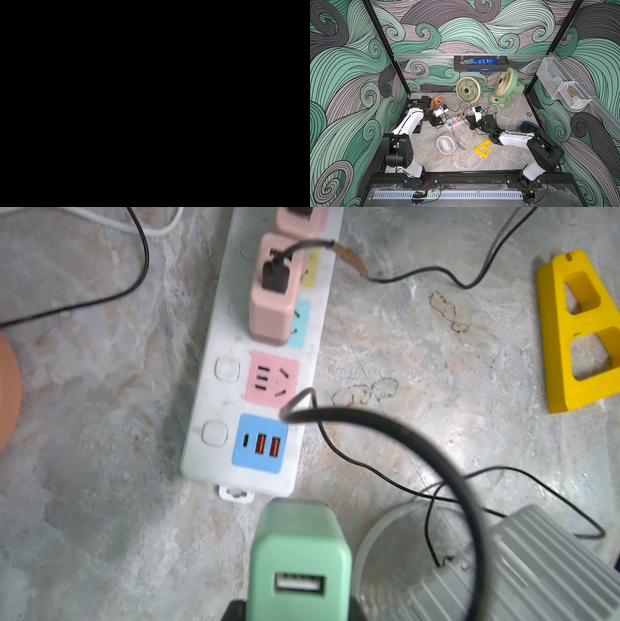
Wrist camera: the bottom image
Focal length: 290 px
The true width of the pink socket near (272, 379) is 3.3 cm.
